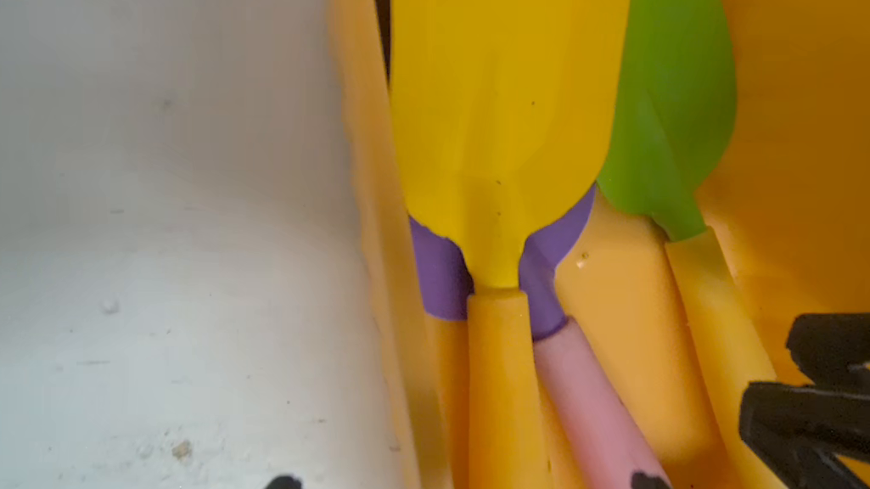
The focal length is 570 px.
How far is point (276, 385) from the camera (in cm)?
15.2
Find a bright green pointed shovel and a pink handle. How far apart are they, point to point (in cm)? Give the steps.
Bright green pointed shovel: pixel (674, 99), depth ≈ 19.8 cm
Pink handle: pixel (612, 450), depth ≈ 16.9 cm
Offset across the image ≈ 10.5 cm
Depth offset = 19.8 - 16.9 = 2.9 cm
Distance = √(offset across the image² + depth offset²) = √(10.5² + 2.9²) = 10.9 cm
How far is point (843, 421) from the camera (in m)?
0.125
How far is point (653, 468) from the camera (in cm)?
17.1
